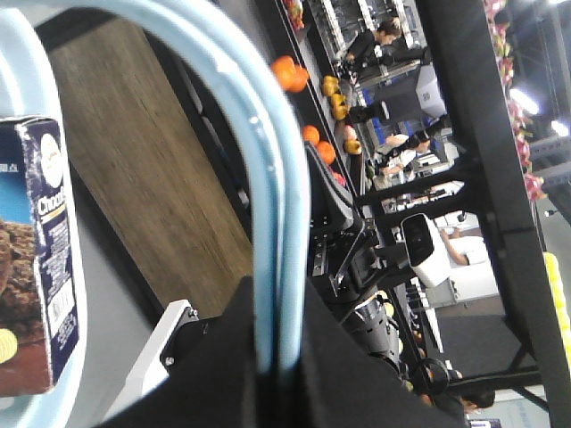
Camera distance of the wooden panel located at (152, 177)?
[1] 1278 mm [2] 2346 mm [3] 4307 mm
1
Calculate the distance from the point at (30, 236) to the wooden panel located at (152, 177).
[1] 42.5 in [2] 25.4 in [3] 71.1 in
1
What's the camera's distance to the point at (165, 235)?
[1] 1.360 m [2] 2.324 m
1
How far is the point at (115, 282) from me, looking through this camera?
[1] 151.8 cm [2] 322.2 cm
1
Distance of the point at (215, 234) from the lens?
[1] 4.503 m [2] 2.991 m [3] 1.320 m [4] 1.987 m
3
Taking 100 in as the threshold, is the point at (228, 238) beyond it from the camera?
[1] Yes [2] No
2
